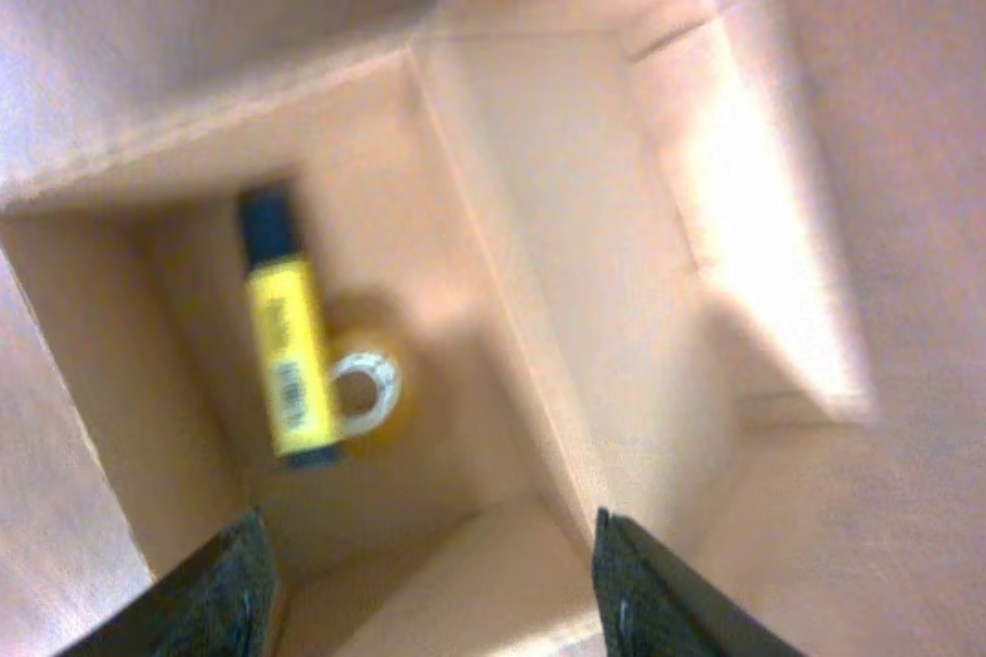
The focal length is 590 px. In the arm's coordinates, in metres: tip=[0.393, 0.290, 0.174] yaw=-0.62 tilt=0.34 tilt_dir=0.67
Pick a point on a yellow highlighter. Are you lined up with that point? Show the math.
Yellow highlighter: pixel (282, 289)
Where the gripper would land: (400, 362)
Gap right in the image: about -0.051 m
Gap up in the image: about 0.035 m
Image right, in the arm's axes = (cos(yaw), sin(yaw)) = (cos(-0.62), sin(-0.62)) = (0.814, -0.581)
Image up, in the arm's axes = (-sin(yaw), cos(yaw)) = (0.581, 0.814)
Move = gap right * image right + gap up * image up = -0.051 * (0.814, -0.581) + 0.035 * (0.581, 0.814) = (-0.021, 0.058) m
Goal = tip + move = (0.393, 0.290) + (-0.021, 0.058) = (0.372, 0.348) m
Length of the move = sqrt((-0.021)^2 + 0.058^2) = 0.062 m
Lined up (within 0.02 m)? 0.062 >= 0.02, so no
